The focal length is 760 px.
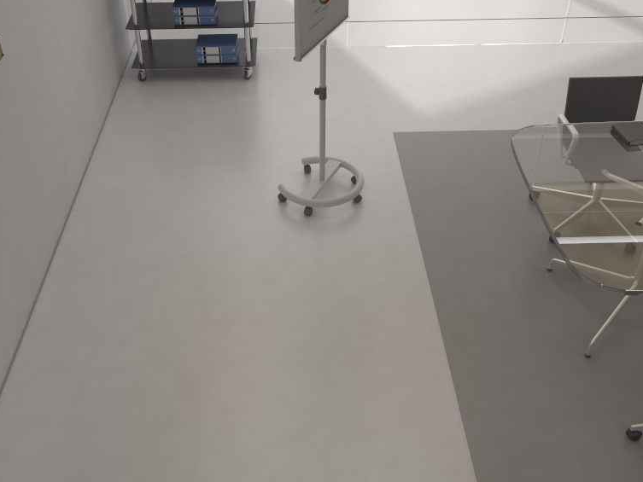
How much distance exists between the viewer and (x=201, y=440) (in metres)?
3.27

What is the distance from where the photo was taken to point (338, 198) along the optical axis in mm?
4547

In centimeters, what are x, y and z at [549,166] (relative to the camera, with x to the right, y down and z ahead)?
(110, -36, 369)

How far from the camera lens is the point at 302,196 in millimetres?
4569

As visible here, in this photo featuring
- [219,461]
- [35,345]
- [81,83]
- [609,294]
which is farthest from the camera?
[81,83]

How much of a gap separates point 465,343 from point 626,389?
75 centimetres

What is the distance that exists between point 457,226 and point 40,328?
2.39 meters

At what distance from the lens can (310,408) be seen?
342 cm

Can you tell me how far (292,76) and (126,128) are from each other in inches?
57.4

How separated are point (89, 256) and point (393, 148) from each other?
7.15 feet

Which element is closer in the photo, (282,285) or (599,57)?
(282,285)

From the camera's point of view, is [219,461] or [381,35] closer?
[219,461]

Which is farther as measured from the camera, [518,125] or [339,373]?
[518,125]

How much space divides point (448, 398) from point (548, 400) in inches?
17.7

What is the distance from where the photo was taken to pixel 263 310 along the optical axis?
3.92 metres

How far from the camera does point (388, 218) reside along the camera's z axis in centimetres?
457

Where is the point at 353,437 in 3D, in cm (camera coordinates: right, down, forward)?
(14, 85, 330)

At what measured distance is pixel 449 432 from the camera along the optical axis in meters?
3.32

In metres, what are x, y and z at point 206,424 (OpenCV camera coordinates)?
(-0.51, 0.81, 3.34)

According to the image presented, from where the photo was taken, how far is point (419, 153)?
5161 millimetres

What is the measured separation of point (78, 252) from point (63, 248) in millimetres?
102

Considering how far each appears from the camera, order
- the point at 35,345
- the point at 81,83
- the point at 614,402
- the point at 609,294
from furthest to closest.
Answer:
the point at 81,83 > the point at 609,294 > the point at 35,345 > the point at 614,402

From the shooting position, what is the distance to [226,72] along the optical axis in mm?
6189
